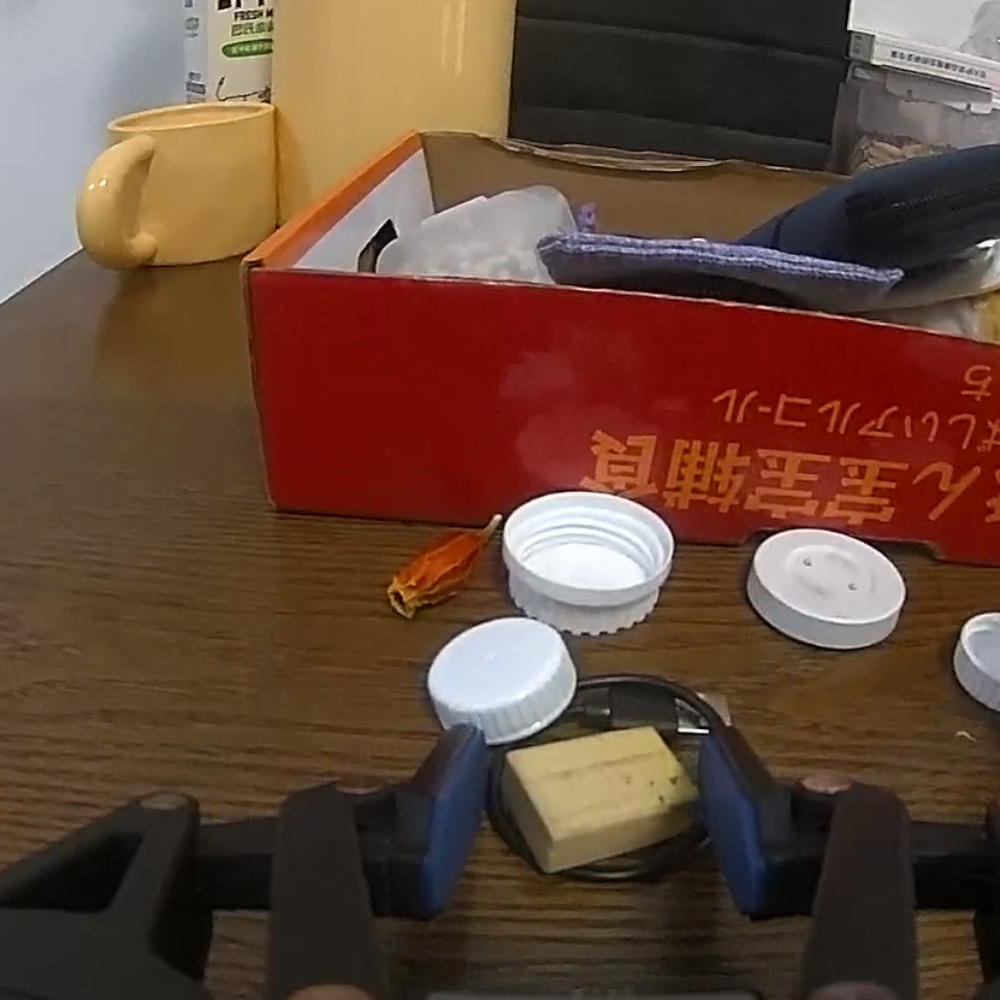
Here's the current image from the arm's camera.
1. Suppose the cap located at <820, 587> were placed in the small yellow rectangular block located at <586, 800>'s spot. Would it appear larger in the camera image than it does now? Format: JSON
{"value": "yes"}
2. Someone sees this photo directly on a screen. Which half, left or right, should they look at to find the yellow mug? Format: JSON
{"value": "left"}
3. In a mirrored copy of this image, which would be further right, the yellow mug or the small yellow rectangular block located at <586, 800>? Format: JSON
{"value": "the yellow mug"}
4. Would a coin placed midway between the small yellow rectangular block located at <586, 800> and the cap located at <820, 587> be on the left of the cap located at <820, 587> in the photo? Format: JSON
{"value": "yes"}
5. Moving straight from the camera at a steady speed, which of the yellow mug or the cap located at <820, 587> would be reached later? Format: JSON
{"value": "the yellow mug"}
